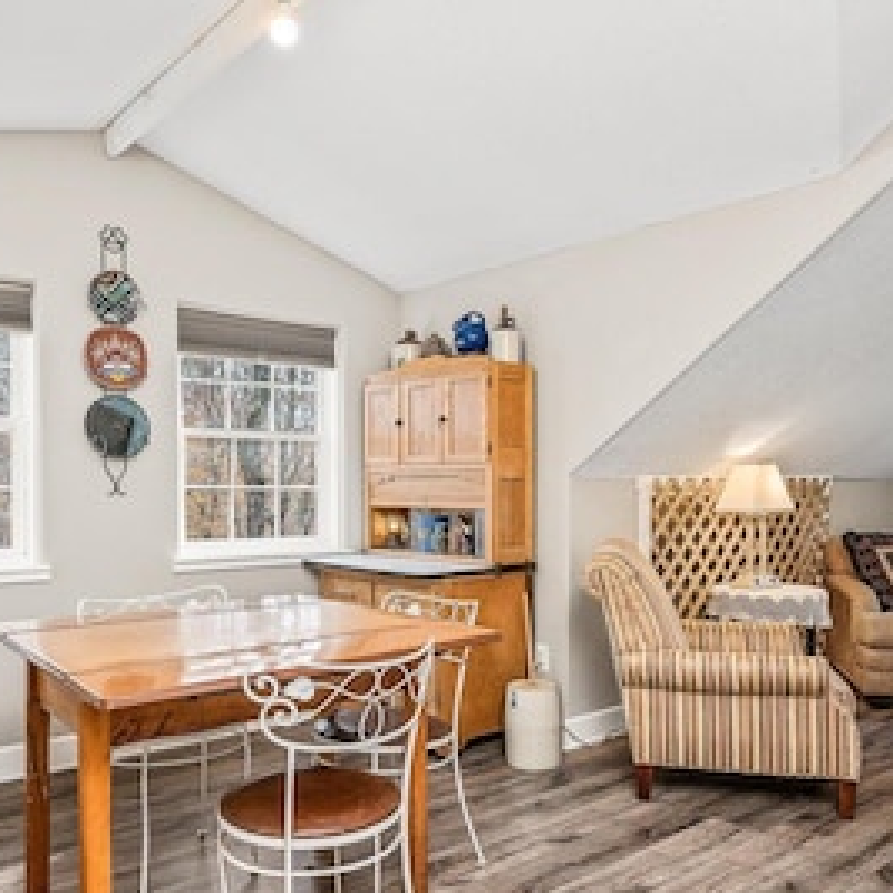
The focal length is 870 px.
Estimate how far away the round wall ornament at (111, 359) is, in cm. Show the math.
Edges: (115, 325), (116, 392)
True size: about 29.6 cm
Size in the image = sqrt((116 - 115)^2 + (392 - 325)^2) = 67 px
Distance from the camera = focal length * true size / size in the image = 870 * 29.6 / 67 = 384.4 cm
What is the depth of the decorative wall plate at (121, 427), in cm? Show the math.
Edges: (118, 393), (118, 460)
True size: about 29.6 cm
Size in the image = 460 - 393 = 67 px
Distance from the camera = focal length * true size / size in the image = 870 * 29.6 / 67 = 384.4 cm
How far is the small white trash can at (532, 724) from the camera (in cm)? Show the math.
Edges: (531, 676), (534, 772)
True size: about 40.7 cm
Size in the image = sqrt((534 - 531)^2 + (772 - 676)^2) = 96 px
Distance from the camera = focal length * true size / size in the image = 870 * 40.7 / 96 = 368.8 cm
